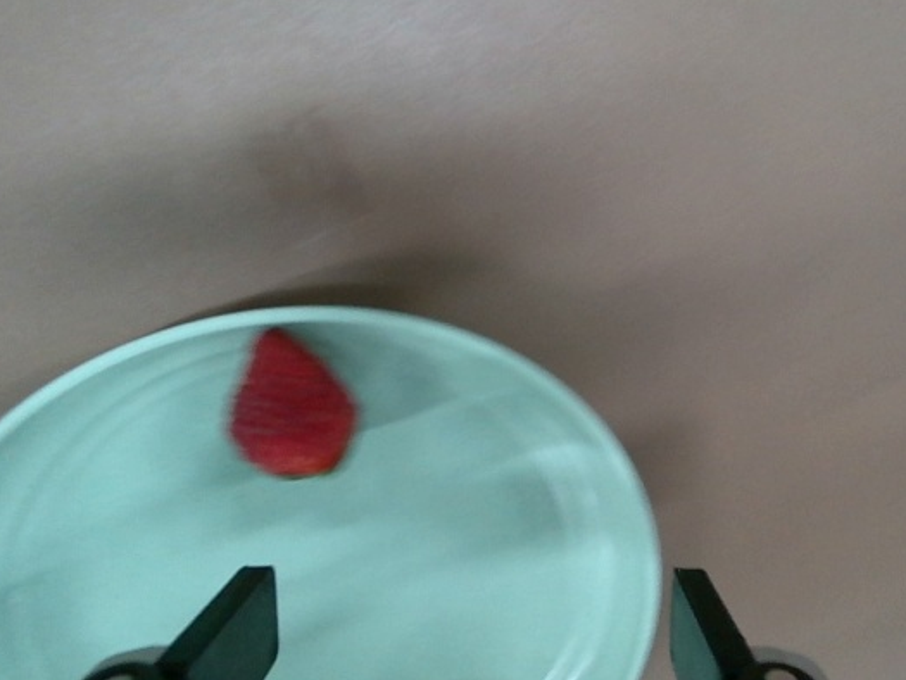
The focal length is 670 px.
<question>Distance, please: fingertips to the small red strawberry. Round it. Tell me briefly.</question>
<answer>The gap between the jaw tips and the small red strawberry is about 6 cm.</answer>
